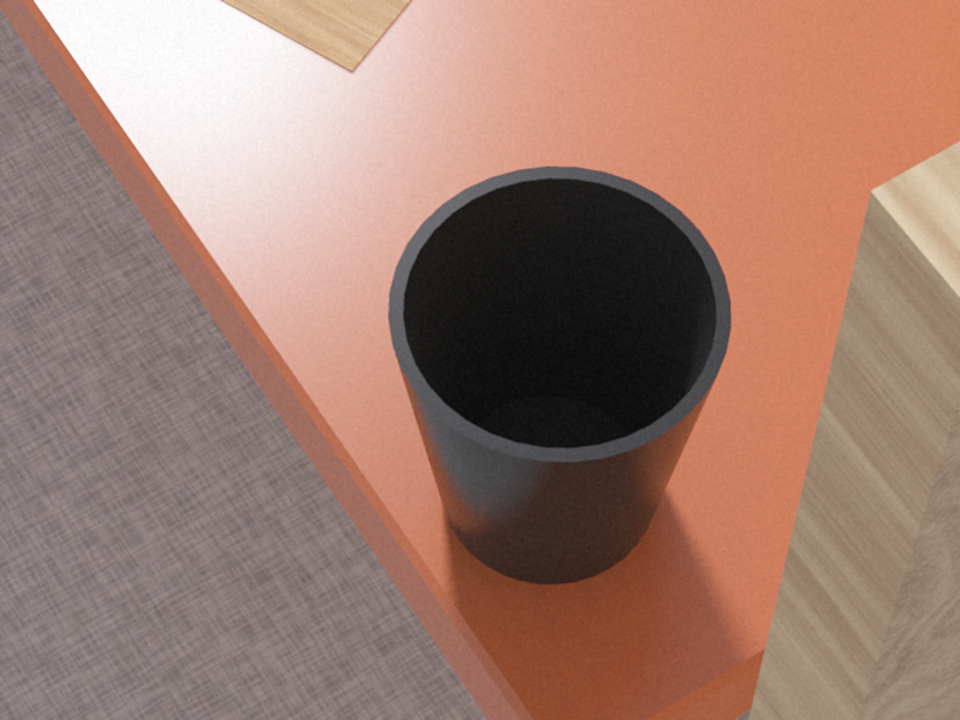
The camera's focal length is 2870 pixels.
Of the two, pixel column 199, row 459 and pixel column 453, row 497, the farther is pixel column 199, row 459.
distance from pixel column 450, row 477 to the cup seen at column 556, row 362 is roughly 57 mm
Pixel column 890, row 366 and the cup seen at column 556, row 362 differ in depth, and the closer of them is pixel column 890, row 366.
